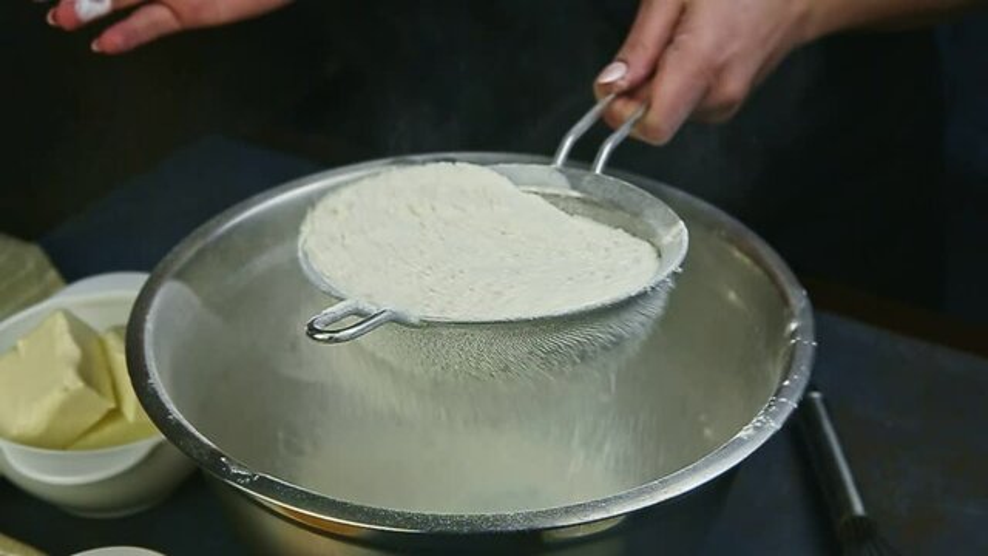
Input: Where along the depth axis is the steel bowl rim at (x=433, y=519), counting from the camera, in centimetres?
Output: 75.3 centimetres
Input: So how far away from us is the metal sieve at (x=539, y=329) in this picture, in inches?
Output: 33.6 inches
